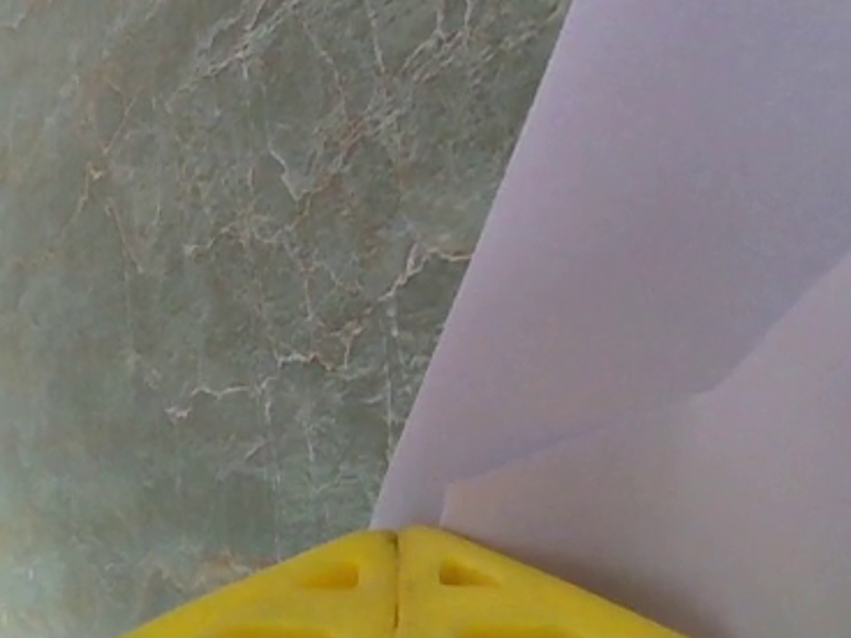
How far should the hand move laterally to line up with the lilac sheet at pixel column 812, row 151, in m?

0.031 m right

